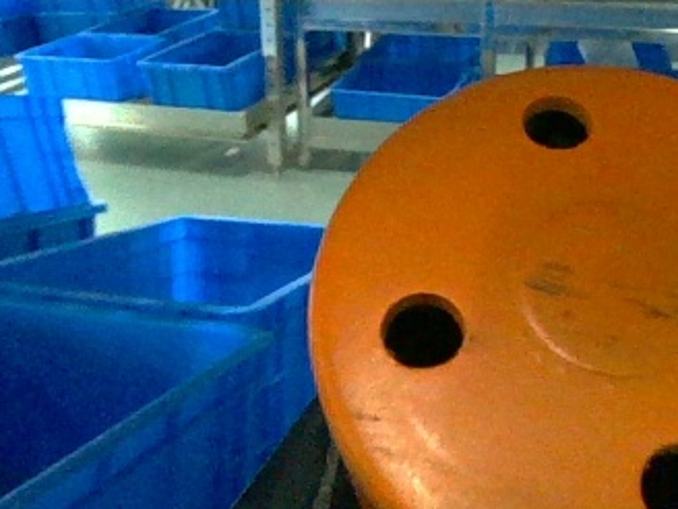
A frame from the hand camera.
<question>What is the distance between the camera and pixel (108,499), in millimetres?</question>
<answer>482 mm</answer>
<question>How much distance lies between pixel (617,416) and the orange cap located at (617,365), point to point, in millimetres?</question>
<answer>4 mm</answer>
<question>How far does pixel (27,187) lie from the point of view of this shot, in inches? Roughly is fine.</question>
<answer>44 in</answer>
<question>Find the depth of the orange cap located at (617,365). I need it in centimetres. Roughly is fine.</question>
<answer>6 cm</answer>
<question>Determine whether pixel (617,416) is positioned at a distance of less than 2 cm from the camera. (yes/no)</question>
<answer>no</answer>
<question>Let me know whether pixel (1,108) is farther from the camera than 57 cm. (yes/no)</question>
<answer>yes</answer>
